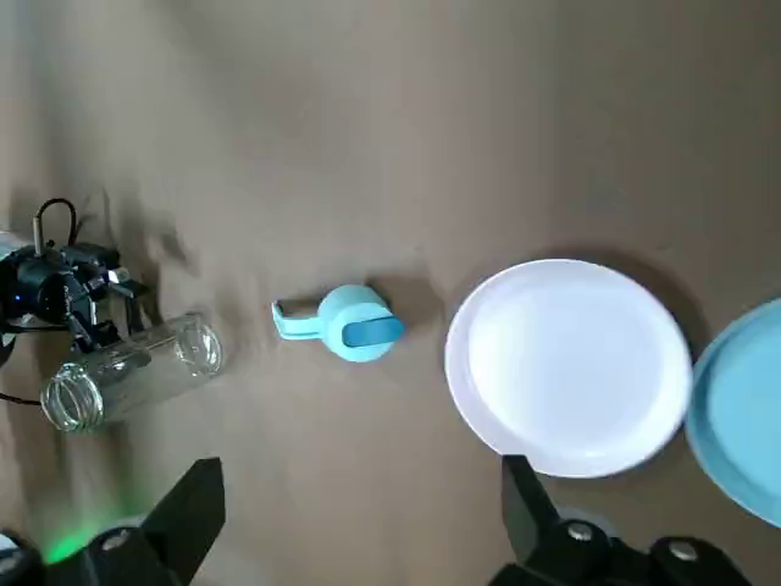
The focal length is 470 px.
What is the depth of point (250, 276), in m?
0.51
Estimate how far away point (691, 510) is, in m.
0.37
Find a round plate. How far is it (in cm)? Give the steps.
Position in the image: (568, 363)
Endpoints: (457, 315), (681, 420)
Size in pixels = √((681 - 457)² + (420 - 315)²) = 247 px
Actual size ≈ 18.5 cm
Distance = focal length × actual size / size in pixels = 470 × 18.5 / 247 = 35.2 cm
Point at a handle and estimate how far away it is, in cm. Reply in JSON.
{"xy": [294, 329], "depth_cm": 42.5}
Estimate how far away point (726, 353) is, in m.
0.34
